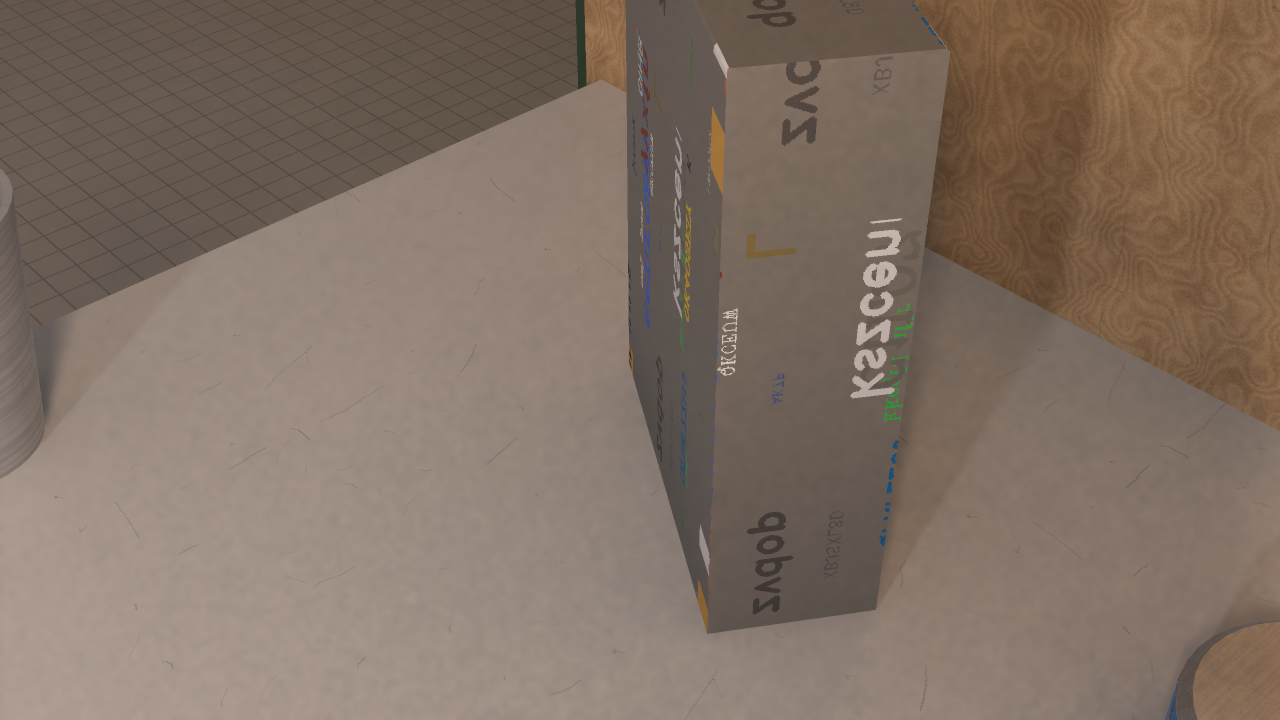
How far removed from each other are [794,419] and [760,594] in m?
0.076

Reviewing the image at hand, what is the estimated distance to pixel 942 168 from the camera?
26.76 inches

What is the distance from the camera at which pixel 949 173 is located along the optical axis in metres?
0.678

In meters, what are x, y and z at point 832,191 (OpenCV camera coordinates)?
(0.053, -0.046, 0.422)

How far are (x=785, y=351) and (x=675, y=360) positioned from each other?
0.077 metres

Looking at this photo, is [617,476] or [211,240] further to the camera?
[211,240]

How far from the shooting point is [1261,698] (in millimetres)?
458

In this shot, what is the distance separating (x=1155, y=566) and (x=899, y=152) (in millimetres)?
217

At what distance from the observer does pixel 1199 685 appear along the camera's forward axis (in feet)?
1.517

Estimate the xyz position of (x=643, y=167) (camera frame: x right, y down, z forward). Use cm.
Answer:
(0.1, -6.8, 54.4)

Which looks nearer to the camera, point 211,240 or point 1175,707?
point 1175,707

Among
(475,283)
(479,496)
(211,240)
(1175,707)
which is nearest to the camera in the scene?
(1175,707)

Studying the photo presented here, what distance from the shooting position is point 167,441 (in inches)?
23.78

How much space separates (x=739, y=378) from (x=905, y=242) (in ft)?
0.207

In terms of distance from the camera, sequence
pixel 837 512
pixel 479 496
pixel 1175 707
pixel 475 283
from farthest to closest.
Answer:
pixel 475 283
pixel 479 496
pixel 837 512
pixel 1175 707

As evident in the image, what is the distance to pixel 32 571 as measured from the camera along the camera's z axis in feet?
1.802

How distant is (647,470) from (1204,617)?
20.5 centimetres

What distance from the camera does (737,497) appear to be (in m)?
0.487

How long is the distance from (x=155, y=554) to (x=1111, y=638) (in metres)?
0.337

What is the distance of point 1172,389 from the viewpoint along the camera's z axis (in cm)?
62.7

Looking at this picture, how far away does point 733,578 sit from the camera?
20.06 inches

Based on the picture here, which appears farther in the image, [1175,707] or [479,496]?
[479,496]

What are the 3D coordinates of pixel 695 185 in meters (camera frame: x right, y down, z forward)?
(0.016, -0.051, 0.452)
